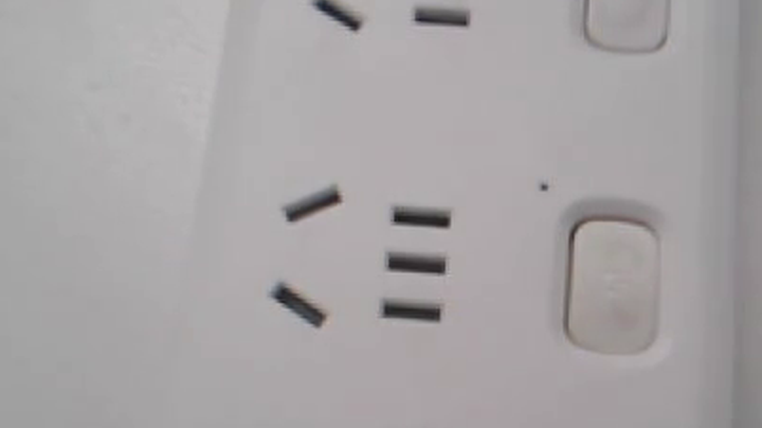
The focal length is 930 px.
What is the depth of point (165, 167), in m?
0.152
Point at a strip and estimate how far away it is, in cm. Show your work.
Location: (455, 379)
Opposite edges: (194, 298), (732, 304)
Apparent span = √((732 - 194)² + (304 - 298)²) = 538 px
Actual span ≈ 6.8 cm
Depth = focal length × actual span / apparent span = 930 × 6.8 / 538 = 11.8 cm
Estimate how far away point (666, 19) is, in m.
0.129
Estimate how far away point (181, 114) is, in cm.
15.5
